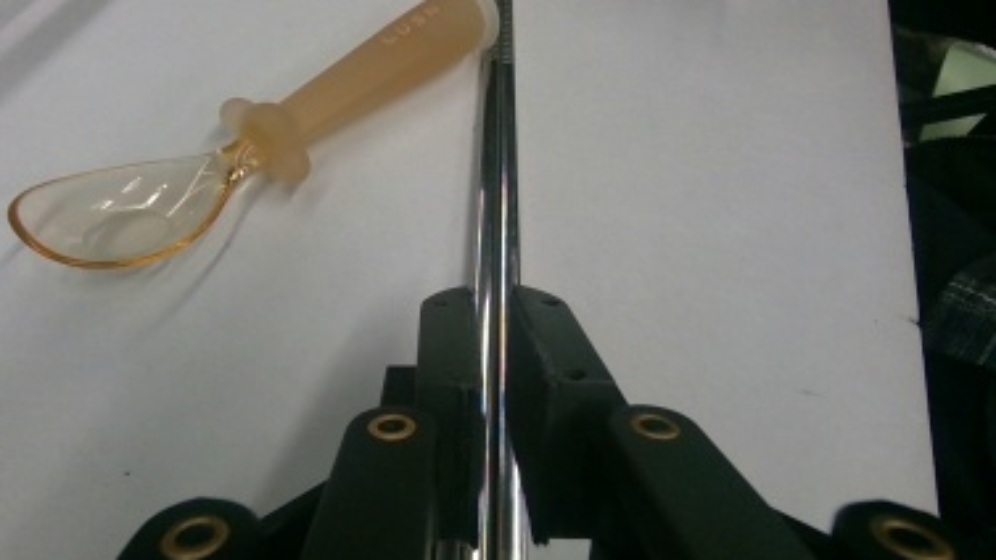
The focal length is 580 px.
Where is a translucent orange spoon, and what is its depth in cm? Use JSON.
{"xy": [112, 217], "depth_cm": 12.6}
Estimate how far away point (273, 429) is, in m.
0.11
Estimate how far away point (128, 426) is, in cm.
10.9
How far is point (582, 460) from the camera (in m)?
0.08
